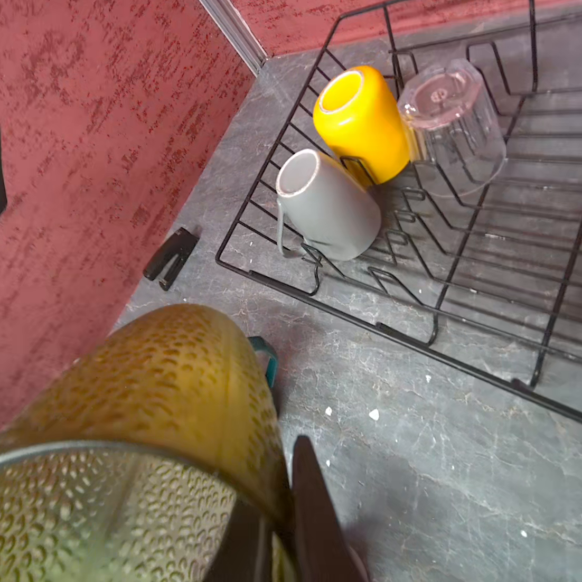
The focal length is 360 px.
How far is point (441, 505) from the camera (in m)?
0.280
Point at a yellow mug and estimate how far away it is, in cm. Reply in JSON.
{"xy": [357, 121], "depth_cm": 34.8}
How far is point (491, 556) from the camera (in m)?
0.253
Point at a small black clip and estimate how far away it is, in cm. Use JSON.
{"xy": [178, 246], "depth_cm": 61.1}
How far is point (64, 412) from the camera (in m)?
0.069
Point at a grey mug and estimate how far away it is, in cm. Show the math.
Pixel: (329, 206)
Edges: (328, 156), (328, 257)
Apparent span = 257 - 156 = 101 px
Real span ≈ 9.9 cm
Distance = focal length × real span / apparent span = 360 × 9.9 / 101 = 35.3 cm
